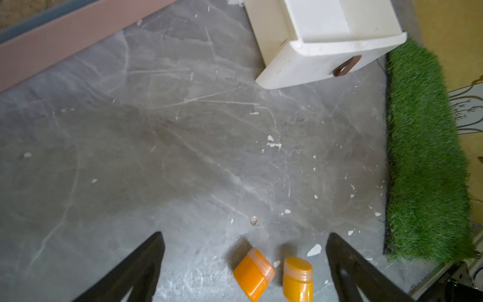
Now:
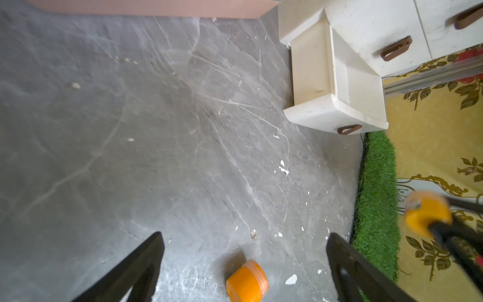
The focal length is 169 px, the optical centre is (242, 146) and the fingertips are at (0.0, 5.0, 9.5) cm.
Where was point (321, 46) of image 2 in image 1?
out of view
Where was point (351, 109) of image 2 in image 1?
[330, 46]
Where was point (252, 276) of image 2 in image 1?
[253, 264]
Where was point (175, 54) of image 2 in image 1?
[109, 81]
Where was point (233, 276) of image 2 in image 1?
[238, 266]
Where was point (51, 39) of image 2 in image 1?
out of view
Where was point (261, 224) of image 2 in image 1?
[260, 208]
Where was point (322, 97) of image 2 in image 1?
[282, 49]
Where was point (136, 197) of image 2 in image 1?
[117, 228]
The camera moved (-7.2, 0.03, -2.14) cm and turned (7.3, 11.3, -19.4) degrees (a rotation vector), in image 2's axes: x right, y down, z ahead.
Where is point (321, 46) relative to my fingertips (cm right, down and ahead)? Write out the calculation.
In image 1: out of view, so can't triangulate
Depth by eye ≈ 24.0 cm
Right of the camera ≈ 11.2 cm
Down from the camera ≈ -13.4 cm
Offset = (right, down, depth) − fingertips = (11.2, -13.4, 24.0) − (0.0, 5.0, 9.5) = (11.2, -18.4, 14.5) cm
Between the fingers? no
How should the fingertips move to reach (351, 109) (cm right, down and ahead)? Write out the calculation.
In image 1: (330, 46)
Lens distortion: small
Without the rotation = (330, 46) rotated by (-7.3, -11.3, 19.4) degrees = (309, 104)
Parallax in x = 309 − 351 = -42 px
Pixels from centre = 309 − 242 = 67 px
Depth = (focal length × move right − pixels from centre × move ahead) ÷ parallax = (169 × (-7.2) − 67 × (-2.14)) ÷ (-42) = (-1216.8 − (-143.38)) ÷ (-42) = -1073.42 ÷ (-42) = 25.6 cm
Right of the camera ≈ 16.4 cm
Down from the camera ≈ -5.2 cm
Offset = (right, down, depth) − fingertips = (16.4, -5.2, 25.6) − (0.0, 5.0, 9.5) = (16.4, -10.2, 16.1) cm
Between the fingers? no
